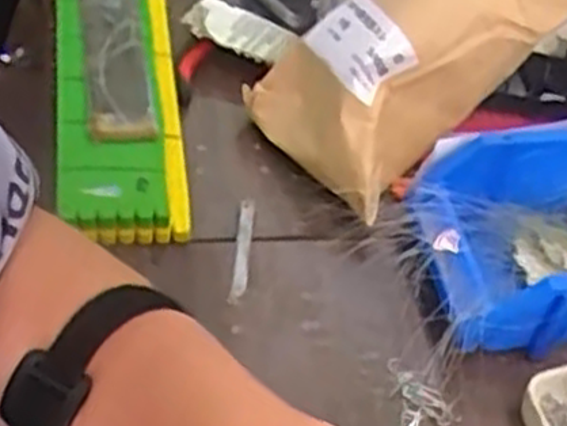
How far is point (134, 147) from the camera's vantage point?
62.4 cm

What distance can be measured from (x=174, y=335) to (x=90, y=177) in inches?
8.03

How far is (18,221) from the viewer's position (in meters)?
0.43

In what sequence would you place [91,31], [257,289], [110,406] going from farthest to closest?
[91,31]
[257,289]
[110,406]

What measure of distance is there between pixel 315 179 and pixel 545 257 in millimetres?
158

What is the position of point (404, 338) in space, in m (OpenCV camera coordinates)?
(0.074, 0.076, 0.572)

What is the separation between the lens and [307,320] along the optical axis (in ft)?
1.89

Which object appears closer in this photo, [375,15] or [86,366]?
[86,366]

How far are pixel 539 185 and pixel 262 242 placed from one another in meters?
0.19

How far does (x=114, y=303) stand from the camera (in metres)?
0.42

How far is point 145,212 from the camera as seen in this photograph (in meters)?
0.59

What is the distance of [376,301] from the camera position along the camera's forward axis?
23.13 inches

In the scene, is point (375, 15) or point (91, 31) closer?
point (375, 15)

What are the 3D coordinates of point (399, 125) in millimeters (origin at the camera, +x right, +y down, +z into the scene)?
(79, -59, 643)

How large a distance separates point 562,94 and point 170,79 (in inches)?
11.24

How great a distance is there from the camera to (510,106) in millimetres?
687

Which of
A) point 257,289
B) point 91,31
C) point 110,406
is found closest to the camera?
point 110,406

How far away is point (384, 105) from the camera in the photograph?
0.63 metres

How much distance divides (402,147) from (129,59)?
0.20m

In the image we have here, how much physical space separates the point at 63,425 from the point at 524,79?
1.436ft

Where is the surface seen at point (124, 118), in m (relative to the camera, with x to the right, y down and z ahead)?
(-0.103, -0.061, 0.623)

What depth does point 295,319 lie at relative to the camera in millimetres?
574

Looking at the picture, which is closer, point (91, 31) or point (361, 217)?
point (361, 217)
